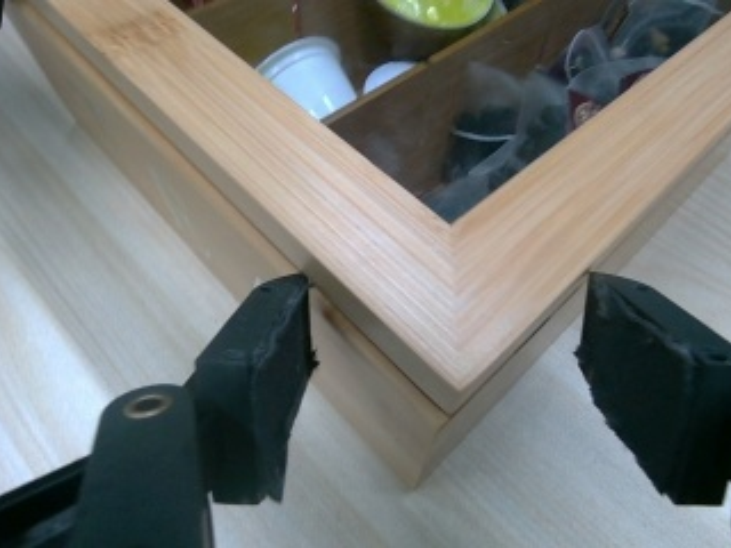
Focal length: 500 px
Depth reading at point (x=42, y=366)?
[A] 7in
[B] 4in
[A] 7in
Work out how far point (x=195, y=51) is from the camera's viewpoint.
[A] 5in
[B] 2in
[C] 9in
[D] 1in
[A] 5in
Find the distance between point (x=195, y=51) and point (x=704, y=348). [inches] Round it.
5in
